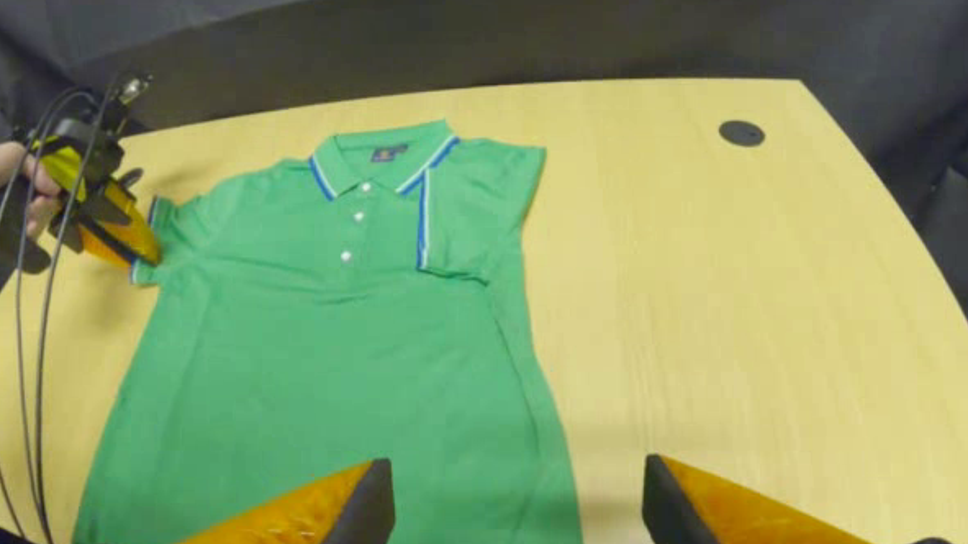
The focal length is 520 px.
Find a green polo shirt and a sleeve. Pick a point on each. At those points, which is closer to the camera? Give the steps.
Green polo shirt: pixel (334, 353), depth ~ 37.5 cm
Sleeve: pixel (479, 184), depth ~ 51.3 cm
Comparison: 37.5 < 51.3
Answer: green polo shirt
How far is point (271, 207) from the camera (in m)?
0.534
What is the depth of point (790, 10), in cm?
54.2
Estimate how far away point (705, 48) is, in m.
0.610
